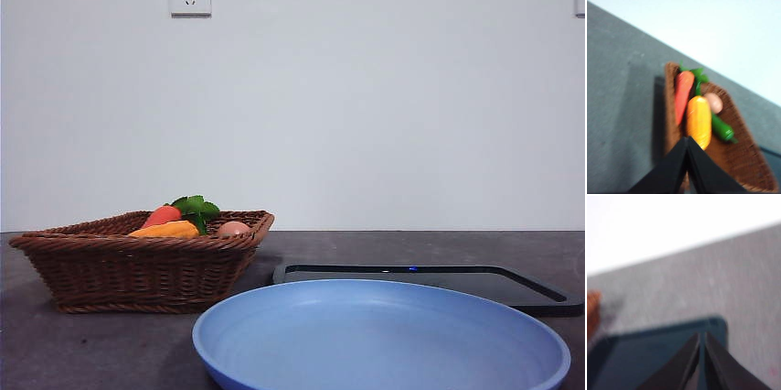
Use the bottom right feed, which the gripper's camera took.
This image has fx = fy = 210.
Input: Relative to the gripper's current aim, how far over and up or down is the black tray at x=640, y=359?
Output: left 9.9 centimetres / down 16.5 centimetres
Input: If the end effector travels 40 centimetres straight along where it's pointed, does it stop short of the black tray at x=640, y=359? Write 1 for yes and 0 for no.
Output: 0
